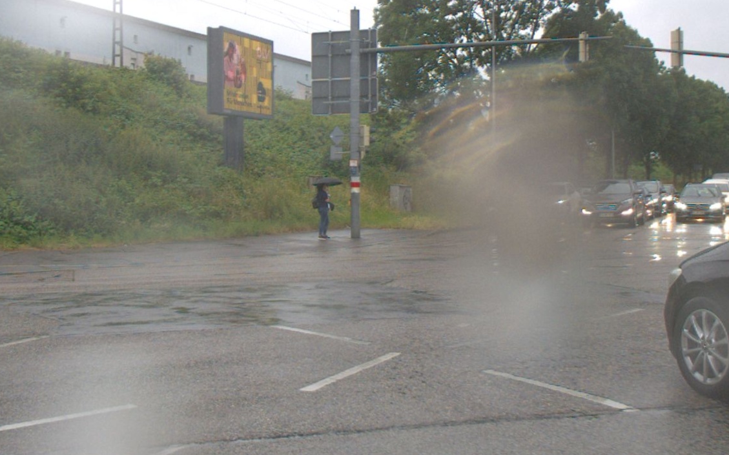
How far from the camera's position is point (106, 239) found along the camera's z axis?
88.7ft

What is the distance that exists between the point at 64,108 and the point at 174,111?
7901 mm

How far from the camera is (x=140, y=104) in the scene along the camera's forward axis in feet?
123

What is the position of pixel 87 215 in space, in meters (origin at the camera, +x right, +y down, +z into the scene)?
(-7.23, -0.29, 27.21)

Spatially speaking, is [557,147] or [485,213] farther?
[557,147]

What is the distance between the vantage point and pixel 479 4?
48.0m

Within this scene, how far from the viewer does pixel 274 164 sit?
39.5 meters

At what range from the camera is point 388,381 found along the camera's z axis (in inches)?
294

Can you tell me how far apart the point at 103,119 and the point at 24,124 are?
146 inches

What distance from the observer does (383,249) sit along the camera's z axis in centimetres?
2572

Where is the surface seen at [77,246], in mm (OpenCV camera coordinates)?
(-7208, 452, 26120)

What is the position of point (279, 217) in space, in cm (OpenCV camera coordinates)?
(-267, -32, 3275)

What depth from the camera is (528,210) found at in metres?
36.4

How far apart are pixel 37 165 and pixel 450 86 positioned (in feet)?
72.9

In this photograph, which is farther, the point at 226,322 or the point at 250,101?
the point at 250,101

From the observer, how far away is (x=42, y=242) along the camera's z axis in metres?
25.7

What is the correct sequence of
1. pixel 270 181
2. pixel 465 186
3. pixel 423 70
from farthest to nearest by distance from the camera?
1. pixel 465 186
2. pixel 423 70
3. pixel 270 181

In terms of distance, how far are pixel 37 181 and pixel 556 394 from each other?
23.0 m

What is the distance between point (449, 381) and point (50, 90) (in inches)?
1103

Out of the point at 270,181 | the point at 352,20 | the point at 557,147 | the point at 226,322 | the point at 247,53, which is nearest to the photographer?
the point at 226,322

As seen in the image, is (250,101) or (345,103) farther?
(250,101)

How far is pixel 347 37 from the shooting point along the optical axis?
31.0 m

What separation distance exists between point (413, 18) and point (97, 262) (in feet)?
94.0
